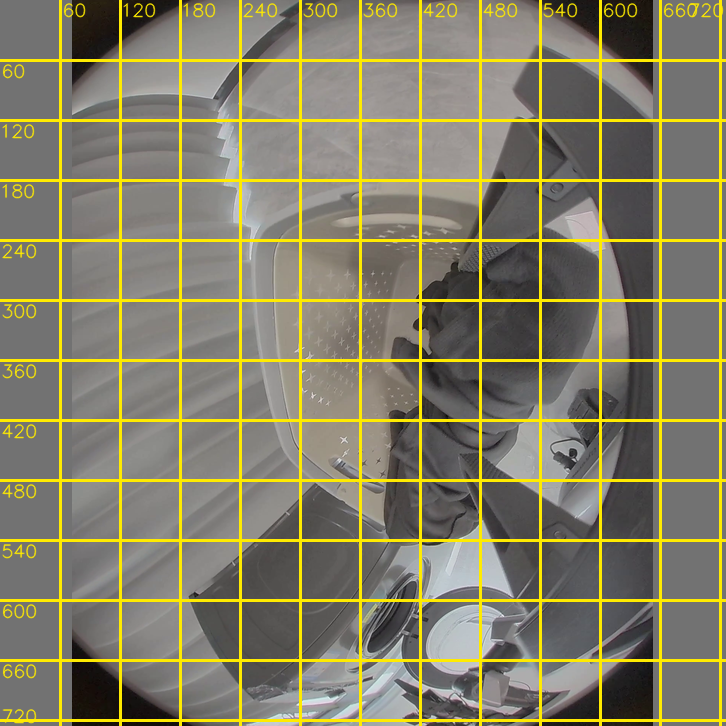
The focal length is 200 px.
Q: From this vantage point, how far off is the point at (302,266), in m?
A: 0.225
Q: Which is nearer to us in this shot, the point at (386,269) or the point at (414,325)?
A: point at (386,269)
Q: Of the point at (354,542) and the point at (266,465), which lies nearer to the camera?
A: point at (354,542)
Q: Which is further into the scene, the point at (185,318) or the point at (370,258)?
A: point at (185,318)
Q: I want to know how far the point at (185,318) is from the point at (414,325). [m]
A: 0.677
